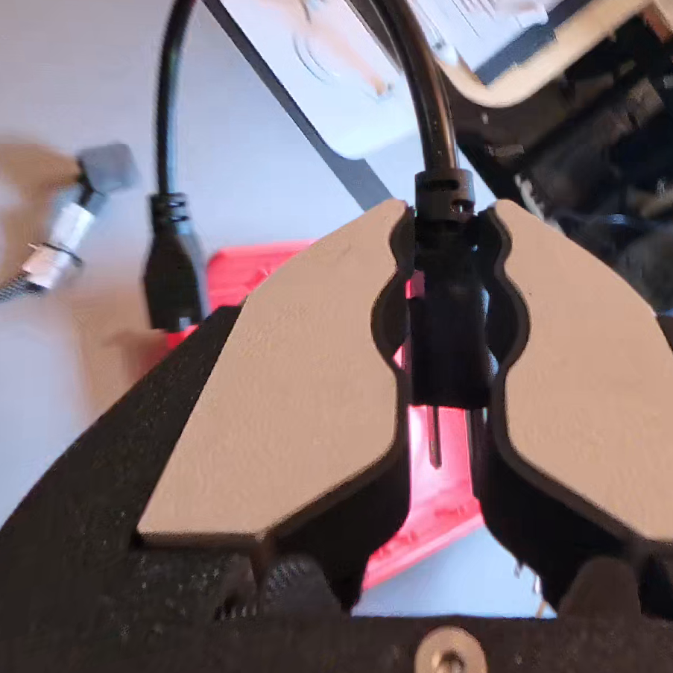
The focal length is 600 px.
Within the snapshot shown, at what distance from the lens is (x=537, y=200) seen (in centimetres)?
187.5

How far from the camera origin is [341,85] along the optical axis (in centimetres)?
63.3

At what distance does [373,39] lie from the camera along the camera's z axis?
68.6 centimetres

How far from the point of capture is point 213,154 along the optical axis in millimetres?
534

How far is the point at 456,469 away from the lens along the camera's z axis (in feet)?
1.66

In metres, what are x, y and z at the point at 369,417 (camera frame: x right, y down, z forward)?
(0.005, 0.010, 0.080)

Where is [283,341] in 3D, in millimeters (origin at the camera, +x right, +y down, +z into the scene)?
(-7, 0, 93)

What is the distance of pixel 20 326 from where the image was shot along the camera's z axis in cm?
42.8

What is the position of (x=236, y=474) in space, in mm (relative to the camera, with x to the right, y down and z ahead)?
(-11, 15, 76)

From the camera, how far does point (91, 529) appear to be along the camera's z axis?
7.4 centimetres

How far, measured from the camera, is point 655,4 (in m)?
1.30

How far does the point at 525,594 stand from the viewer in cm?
53.9
